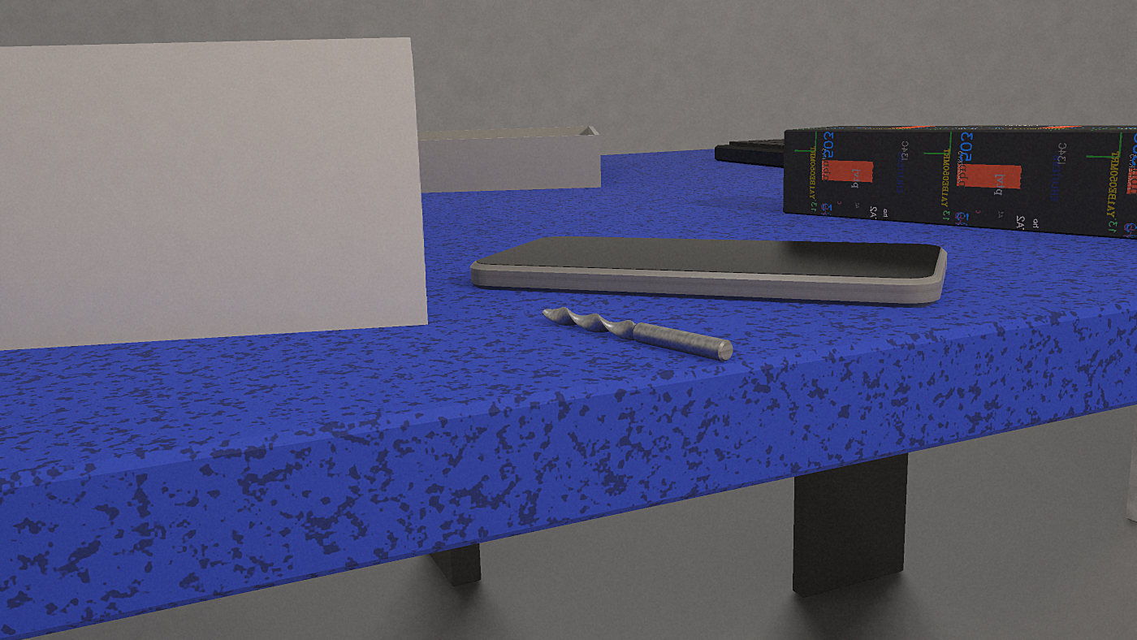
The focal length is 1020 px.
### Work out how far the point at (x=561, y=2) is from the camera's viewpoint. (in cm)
373.5 centimeters

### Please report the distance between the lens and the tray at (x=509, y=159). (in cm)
67.6 centimeters

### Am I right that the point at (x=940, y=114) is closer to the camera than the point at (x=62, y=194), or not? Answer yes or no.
no

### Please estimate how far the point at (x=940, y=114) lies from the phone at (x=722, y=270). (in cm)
389.4 centimeters

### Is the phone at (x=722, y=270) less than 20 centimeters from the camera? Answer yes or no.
no

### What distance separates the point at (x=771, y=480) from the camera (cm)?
23.7 centimeters

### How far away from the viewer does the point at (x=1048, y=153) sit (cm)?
40.2 centimeters

